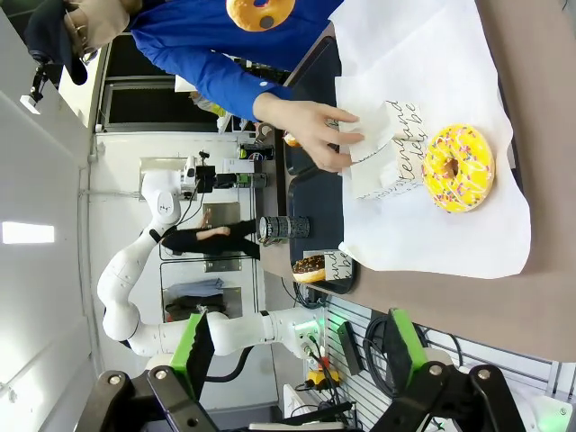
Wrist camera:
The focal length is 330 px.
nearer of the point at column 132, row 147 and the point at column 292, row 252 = point at column 292, row 252
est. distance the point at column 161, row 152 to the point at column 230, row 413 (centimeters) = 410
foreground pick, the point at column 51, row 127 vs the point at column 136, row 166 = point at column 51, row 127
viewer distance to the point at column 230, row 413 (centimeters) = 444
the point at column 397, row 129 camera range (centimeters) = 37
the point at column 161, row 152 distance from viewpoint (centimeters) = 437
